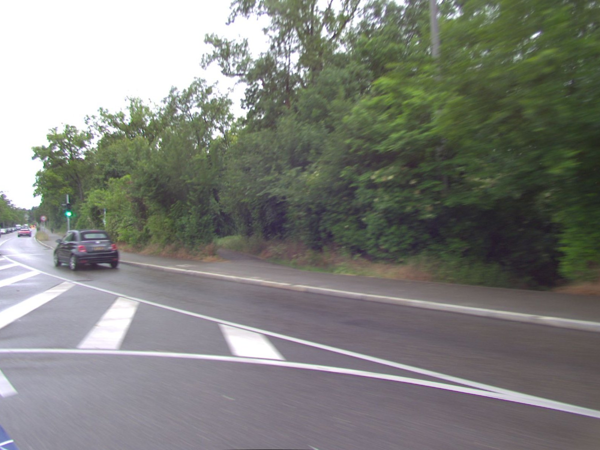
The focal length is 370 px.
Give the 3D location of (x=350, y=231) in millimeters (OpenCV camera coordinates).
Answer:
(1712, 229, 13021)

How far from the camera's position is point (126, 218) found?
2555 cm

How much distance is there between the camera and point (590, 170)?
8.35m

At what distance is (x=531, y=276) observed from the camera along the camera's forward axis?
1171 centimetres

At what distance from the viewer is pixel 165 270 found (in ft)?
42.8

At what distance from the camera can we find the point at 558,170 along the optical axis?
7997 mm

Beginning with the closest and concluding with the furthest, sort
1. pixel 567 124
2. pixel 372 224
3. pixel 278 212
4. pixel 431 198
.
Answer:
pixel 567 124 → pixel 431 198 → pixel 372 224 → pixel 278 212

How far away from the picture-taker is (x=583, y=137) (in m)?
7.55

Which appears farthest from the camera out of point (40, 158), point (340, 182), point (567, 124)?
point (40, 158)

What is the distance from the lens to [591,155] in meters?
7.73

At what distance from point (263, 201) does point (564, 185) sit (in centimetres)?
1080

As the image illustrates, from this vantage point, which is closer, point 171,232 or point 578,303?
point 578,303

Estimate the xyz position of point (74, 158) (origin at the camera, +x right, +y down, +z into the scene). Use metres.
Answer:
(-39.27, -11.26, 62.25)

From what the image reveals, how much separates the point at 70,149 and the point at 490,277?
2749 inches

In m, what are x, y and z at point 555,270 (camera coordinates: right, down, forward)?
(8.30, 1.45, 12.88)

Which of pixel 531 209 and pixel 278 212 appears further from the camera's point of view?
pixel 278 212

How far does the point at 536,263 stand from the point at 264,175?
10549 mm

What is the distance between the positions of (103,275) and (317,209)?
7901 mm

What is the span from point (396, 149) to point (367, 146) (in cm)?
112

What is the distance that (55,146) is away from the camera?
6198 cm

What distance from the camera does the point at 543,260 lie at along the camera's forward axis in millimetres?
12900

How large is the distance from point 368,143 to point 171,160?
970 centimetres

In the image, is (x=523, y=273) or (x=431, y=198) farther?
(x=523, y=273)
